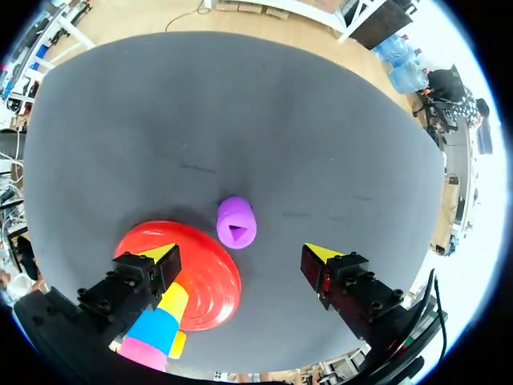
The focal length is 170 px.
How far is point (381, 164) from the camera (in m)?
0.190
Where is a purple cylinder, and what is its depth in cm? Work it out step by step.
Position in the image: (237, 222)
Edges: (216, 222), (256, 222)
Span in pixels = 256 - 216 = 40 px
True span ≈ 3.0 cm
Depth = focal length * true span / span in pixels = 170 * 3.0 / 40 = 12.8 cm
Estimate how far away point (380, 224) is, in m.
0.202
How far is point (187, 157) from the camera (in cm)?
16.7
